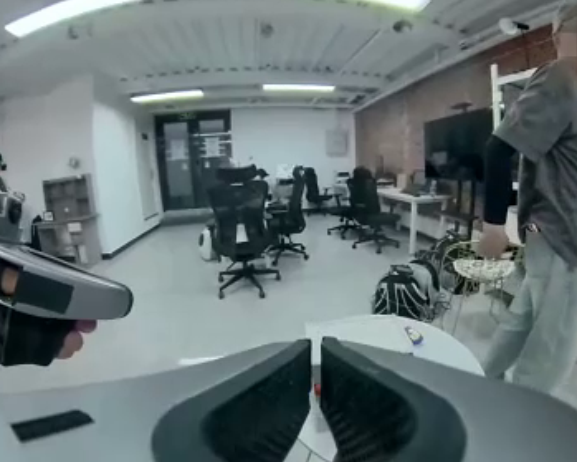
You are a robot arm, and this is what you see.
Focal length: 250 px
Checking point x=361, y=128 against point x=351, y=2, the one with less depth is point x=351, y=2.
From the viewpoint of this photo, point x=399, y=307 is 1.50 m away.
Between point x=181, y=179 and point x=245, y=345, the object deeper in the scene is point x=181, y=179.
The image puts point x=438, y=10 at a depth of 1.79 m.
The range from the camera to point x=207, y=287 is 2.37 m.
